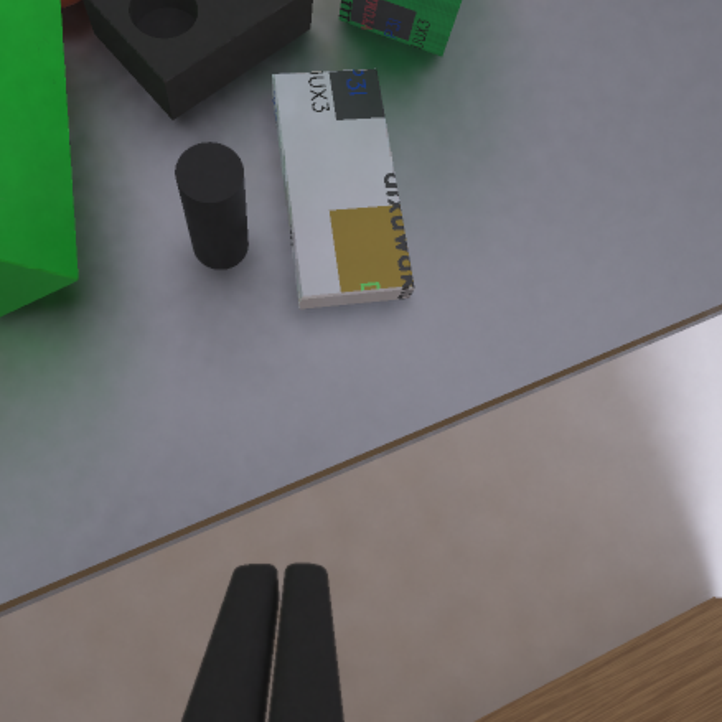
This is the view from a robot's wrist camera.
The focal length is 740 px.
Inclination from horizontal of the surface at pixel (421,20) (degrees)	90
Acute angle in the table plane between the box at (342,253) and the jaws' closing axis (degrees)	82
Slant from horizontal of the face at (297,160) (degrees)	0
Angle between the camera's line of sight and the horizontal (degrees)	74
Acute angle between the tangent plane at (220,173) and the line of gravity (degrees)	90
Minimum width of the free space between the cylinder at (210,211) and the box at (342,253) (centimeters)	1.5
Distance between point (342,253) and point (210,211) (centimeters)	5.6
